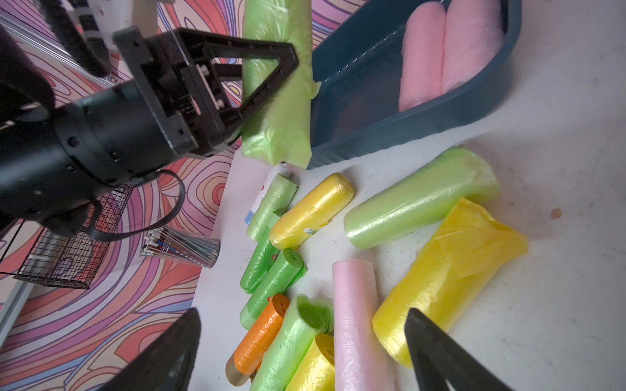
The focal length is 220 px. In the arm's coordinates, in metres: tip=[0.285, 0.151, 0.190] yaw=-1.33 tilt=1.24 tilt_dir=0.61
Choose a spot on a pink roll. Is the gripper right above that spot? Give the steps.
Pink roll: at (364, 372)
Going straight down, the gripper lands at: (449, 344)
Gap right in the image ~ -0.070 m
Gap up in the image ~ -0.020 m
Image right, in the arm's axes = (cos(yaw), sin(yaw)) = (cos(-1.33), sin(-1.33)) = (0.238, -0.971)
Image up, in the arm's axes = (-sin(yaw), cos(yaw)) = (0.971, 0.238)
Move = gap right * image right + gap up * image up = -0.070 * (0.238, -0.971) + (-0.020) * (0.971, 0.238) = (-0.036, 0.063) m
Target = tip + move = (0.285, 0.151) + (-0.036, 0.063) = (0.249, 0.214) m
Distance to move = sqrt((-0.036)**2 + 0.063**2) = 0.073 m
Lined up (within 0.02 m)? 0.073 >= 0.02, so no
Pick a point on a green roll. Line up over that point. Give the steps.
Green roll: at (418, 201)
Going straight down, the gripper lands at: (449, 344)
Gap right in the image ~ 0.024 m, after correcting for the viewing angle (in raw pixels, the point is left of the landing spot)
Gap up in the image ~ 0.110 m
Image right, in the arm's axes = (cos(yaw), sin(yaw)) = (cos(-1.33), sin(-1.33)) = (0.238, -0.971)
Image up, in the arm's axes = (-sin(yaw), cos(yaw)) = (0.971, 0.238)
Move = gap right * image right + gap up * image up = 0.024 * (0.238, -0.971) + 0.110 * (0.971, 0.238) = (0.113, 0.003) m
Target = tip + move = (0.285, 0.151) + (0.113, 0.003) = (0.398, 0.154) m
Distance to move = sqrt(0.113**2 + 0.003**2) = 0.113 m
Already lined up (within 0.02 m)? 0.113 >= 0.02, so no
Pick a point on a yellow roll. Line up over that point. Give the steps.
Yellow roll: at (472, 245)
Going straight down, the gripper lands at: (449, 344)
Gap right in the image ~ 0.052 m
Gap up in the image ~ 0.057 m
Image right, in the arm's axes = (cos(yaw), sin(yaw)) = (cos(-1.33), sin(-1.33)) = (0.238, -0.971)
Image up, in the arm's axes = (-sin(yaw), cos(yaw)) = (0.971, 0.238)
Move = gap right * image right + gap up * image up = 0.052 * (0.238, -0.971) + 0.057 * (0.971, 0.238) = (0.068, -0.037) m
Target = tip + move = (0.285, 0.151) + (0.068, -0.037) = (0.353, 0.114) m
Distance to move = sqrt(0.068**2 + (-0.037)**2) = 0.077 m
Already lined up (within 0.02 m)? 0.077 >= 0.02, so no
